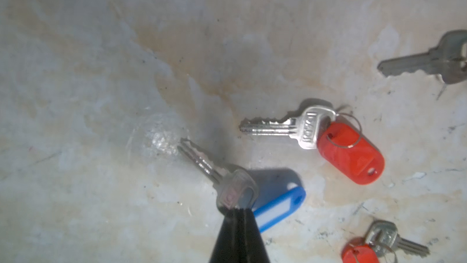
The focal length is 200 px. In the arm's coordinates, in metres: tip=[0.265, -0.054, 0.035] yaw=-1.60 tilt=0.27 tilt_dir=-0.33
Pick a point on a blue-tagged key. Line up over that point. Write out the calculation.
Blue-tagged key: at (274, 209)
Spot straight below the gripper: (242, 190)
Gap right in the picture: about 0.019 m
Gap up in the picture: about -0.011 m
Picture right, in the arm's axes = (cos(yaw), sin(yaw)) = (cos(-1.60), sin(-1.60)) = (-0.029, -1.000)
Picture up, in the arm's axes = (-sin(yaw), cos(yaw)) = (1.000, -0.029)
Move = gap right * picture right + gap up * picture up = 0.019 * (-0.029, -1.000) + (-0.011) * (1.000, -0.029) = (-0.012, -0.019) m
Goal = tip + move = (0.265, -0.054) + (-0.012, -0.019) = (0.253, -0.073) m
Distance to move = sqrt((-0.012)^2 + (-0.019)^2) = 0.022 m
Lined up to begin with (within 0.02 m)? 0.022 >= 0.02, so no
